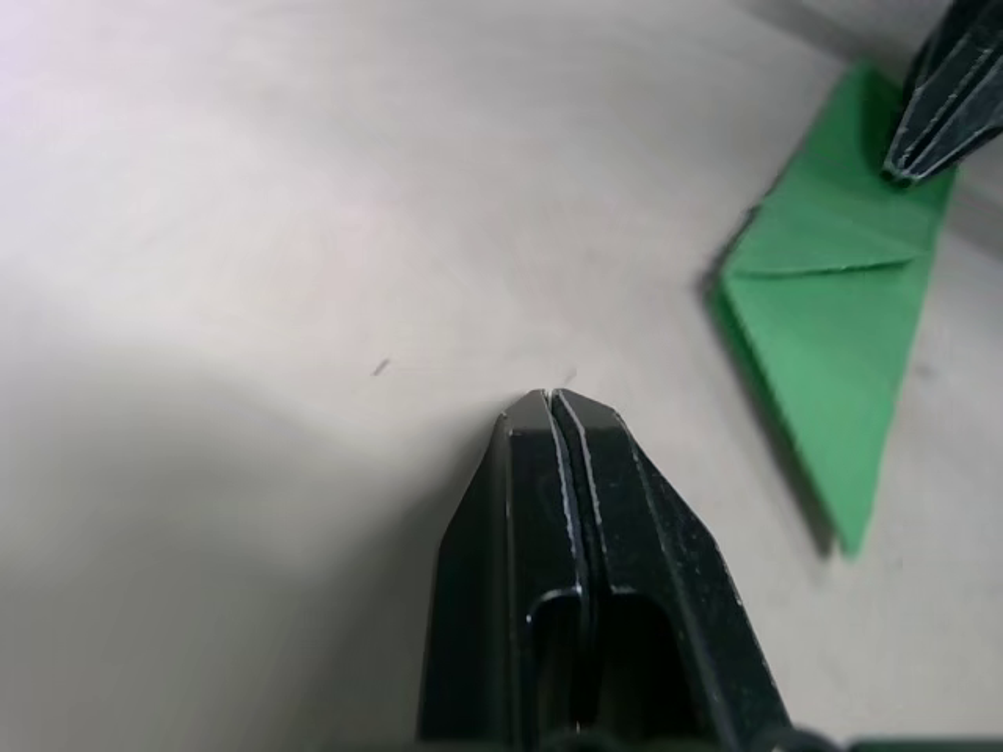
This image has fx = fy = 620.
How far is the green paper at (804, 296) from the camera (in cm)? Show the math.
Real size ≈ 4.0 cm
Endpoints: (720, 276), (915, 324)
Apparent size = √((915 - 720)² + (324 - 276)²) = 201 px
Depth = focal length · real size / apparent size = 620 · 4.0 / 201 = 12.3 cm
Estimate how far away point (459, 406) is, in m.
0.10
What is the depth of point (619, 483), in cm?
6.9
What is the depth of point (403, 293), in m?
0.11
